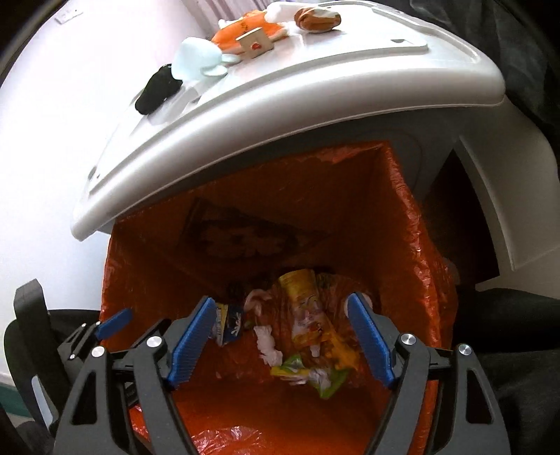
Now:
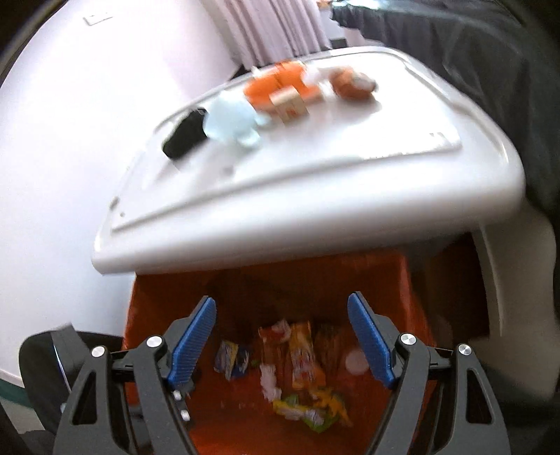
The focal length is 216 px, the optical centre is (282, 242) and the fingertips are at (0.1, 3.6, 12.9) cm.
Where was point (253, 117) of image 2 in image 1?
[219, 56]
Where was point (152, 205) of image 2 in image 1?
[124, 154]
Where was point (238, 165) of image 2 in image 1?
[203, 93]
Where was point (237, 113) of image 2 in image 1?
[203, 53]
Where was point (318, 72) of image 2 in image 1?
[280, 9]
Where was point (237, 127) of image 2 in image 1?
[203, 64]
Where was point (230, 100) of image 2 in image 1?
[195, 44]
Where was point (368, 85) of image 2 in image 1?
[329, 14]
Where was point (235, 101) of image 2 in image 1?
[200, 43]
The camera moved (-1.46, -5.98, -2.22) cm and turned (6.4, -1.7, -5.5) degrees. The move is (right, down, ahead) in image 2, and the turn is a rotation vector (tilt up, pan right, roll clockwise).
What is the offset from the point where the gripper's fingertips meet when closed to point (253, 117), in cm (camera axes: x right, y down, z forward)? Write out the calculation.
In image 1: (219, 56)
Lens distortion: too large to triangulate
Depth ≈ 23.9 cm
Right of the camera ≈ -3.7 cm
Down from the camera ≈ -15.8 cm
From the fingertips = (right, down, depth) - fingertips = (-3.7, -15.8, 23.9) - (0.1, 3.6, 12.9) = (-3.8, -19.4, 11.0) cm
Between the fingers? no
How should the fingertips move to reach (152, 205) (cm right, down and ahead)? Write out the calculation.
In image 1: (124, 154)
Lens distortion: too large to triangulate
Depth ≈ 24.6 cm
Right of the camera ≈ -17.3 cm
Down from the camera ≈ -4.8 cm
From the fingertips = (right, down, depth) - fingertips = (-17.3, -4.8, 24.6) - (0.1, 3.6, 12.9) = (-17.4, -8.4, 11.7) cm
Between the fingers? no
